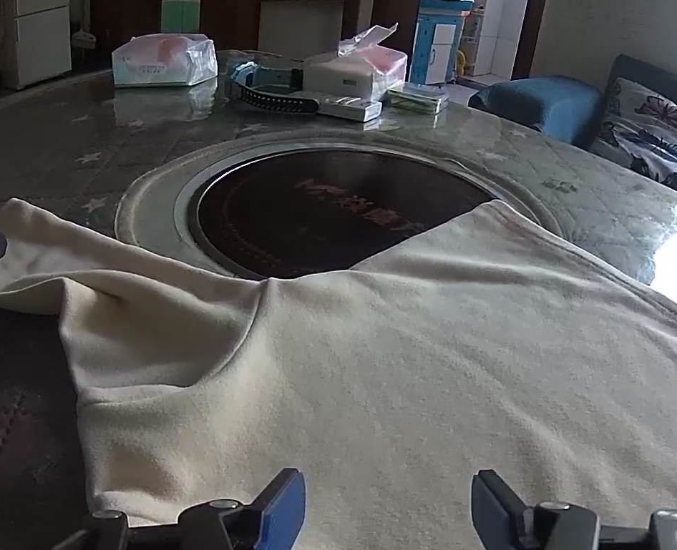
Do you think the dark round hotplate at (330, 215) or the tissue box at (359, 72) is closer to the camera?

The dark round hotplate

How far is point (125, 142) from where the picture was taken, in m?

Approximately 0.471 metres

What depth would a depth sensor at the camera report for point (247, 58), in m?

Approximately 0.833 metres

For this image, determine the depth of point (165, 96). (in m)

Approximately 0.610 metres

